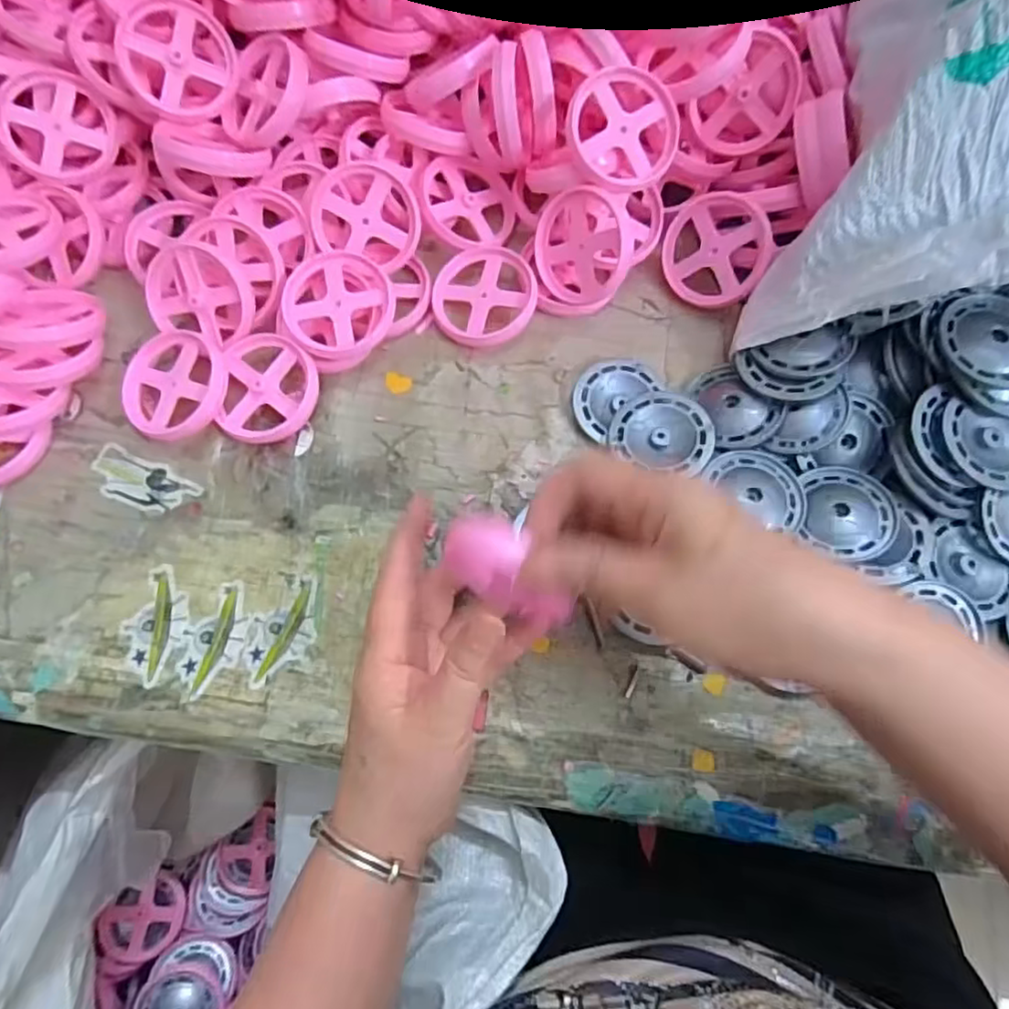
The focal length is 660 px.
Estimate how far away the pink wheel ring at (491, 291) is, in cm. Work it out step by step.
Edge pixels: (430, 297), (538, 297)
Physical size: about 6.6 cm
Apparent size = 538 - 430 = 108 px
Depth = focal length * physical size / apparent size = 660 * 6.6 / 108 = 40.3 cm
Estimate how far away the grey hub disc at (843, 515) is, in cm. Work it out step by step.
Edge pixels: (804, 517), (900, 517)
Physical size: about 5.2 cm
Apparent size = 900 - 804 = 96 px
Depth = focal length * physical size / apparent size = 660 * 5.2 / 96 = 35.8 cm
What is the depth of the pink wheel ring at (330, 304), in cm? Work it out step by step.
Edge pixels: (334, 251), (334, 372)
Physical size: about 7.1 cm
Apparent size = 372 - 251 = 121 px
Depth = focal length * physical size / apparent size = 660 * 7.1 / 121 = 38.7 cm
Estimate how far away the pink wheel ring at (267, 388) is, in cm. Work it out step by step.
Edge pixels: (265, 332), (265, 444)
Physical size: about 6.5 cm
Apparent size = 444 - 332 = 112 px
Depth = focal length * physical size / apparent size = 660 * 6.5 / 112 = 38.3 cm
